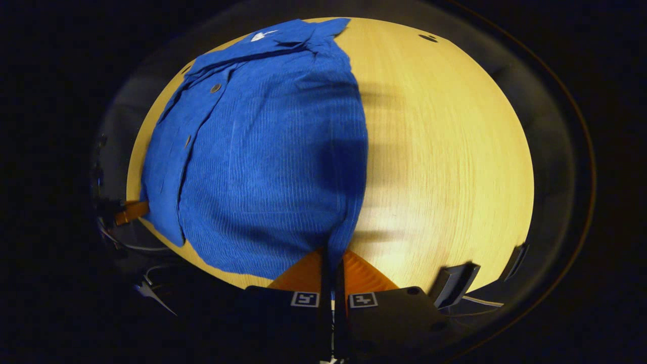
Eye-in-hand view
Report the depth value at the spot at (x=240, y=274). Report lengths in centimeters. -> That's 14.9 cm.
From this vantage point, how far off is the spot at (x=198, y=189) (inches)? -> 5.7 in or so.
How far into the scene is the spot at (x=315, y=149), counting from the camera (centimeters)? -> Roughly 13.5 cm from the viewpoint.
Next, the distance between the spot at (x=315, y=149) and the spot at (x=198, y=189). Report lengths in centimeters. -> Approximately 14.3 cm.
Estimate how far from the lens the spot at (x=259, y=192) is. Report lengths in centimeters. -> Roughly 13.5 cm.
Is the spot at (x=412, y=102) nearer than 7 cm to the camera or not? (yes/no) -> no
